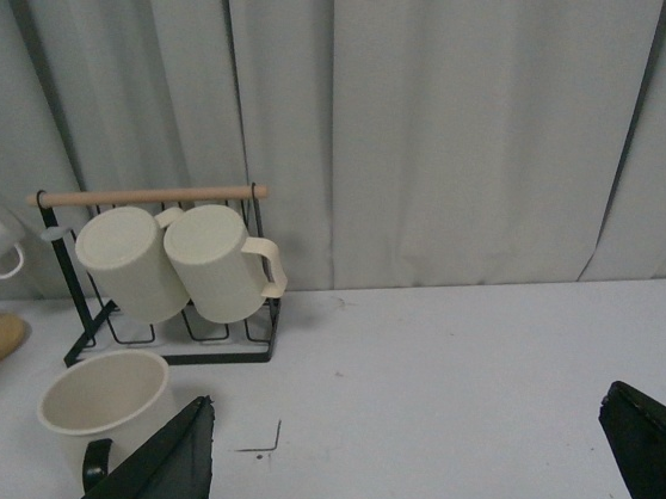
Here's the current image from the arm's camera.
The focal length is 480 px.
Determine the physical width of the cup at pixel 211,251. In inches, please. Roughly 3.2 in.
